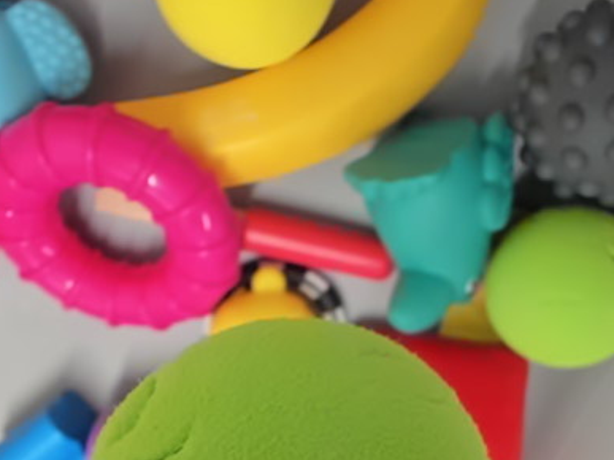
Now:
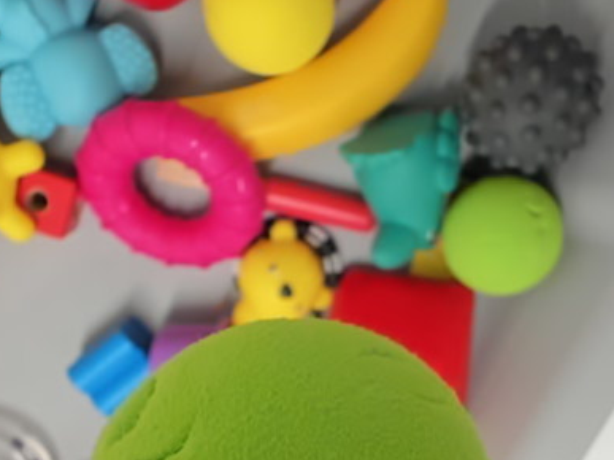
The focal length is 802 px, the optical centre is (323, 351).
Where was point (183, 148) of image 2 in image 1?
[122, 171]
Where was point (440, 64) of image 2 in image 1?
[483, 51]
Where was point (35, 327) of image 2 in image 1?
out of view
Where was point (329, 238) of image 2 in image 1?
[331, 288]
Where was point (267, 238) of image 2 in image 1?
[247, 289]
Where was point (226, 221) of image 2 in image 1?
[187, 270]
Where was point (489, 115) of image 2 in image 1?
[559, 123]
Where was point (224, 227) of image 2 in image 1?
[185, 279]
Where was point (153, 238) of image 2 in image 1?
[90, 292]
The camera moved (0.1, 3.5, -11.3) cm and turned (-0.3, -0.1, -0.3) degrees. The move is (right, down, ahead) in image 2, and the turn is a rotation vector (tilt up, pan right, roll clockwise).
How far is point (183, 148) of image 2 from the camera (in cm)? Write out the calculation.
In image 1: (122, 171)
Lens distortion: small
Without the rotation = (122, 171) rotated by (0.3, 0.1, 0.3) degrees = (124, 166)
Shift in x = 124 - 183 = -59 px
Pixels from centre = 124 - 323 = -199 px
Depth = (focal length × move right - pixels from centre × move ahead) / shift = (802 × 0.1 - (-199) × (-11.3)) / (-59) = (80.2 - 2248.7) / (-59) = -2168.5 / (-59) = 36.8 cm
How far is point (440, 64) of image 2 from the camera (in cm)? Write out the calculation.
In image 1: (483, 51)
Lens distortion: small
Without the rotation = (483, 51) rotated by (0.3, 0.1, 0.3) degrees = (486, 47)
Shift in x = 486 - 440 = 46 px
Pixels from centre = 486 - 323 = 163 px
Depth = (focal length × move right - pixels from centre × move ahead) / shift = (802 × 0.1 - 163 × (-11.3)) / 46 = (80.2 - (-1841.9)) / 46 = 1922.1 / 46 = 41.8 cm
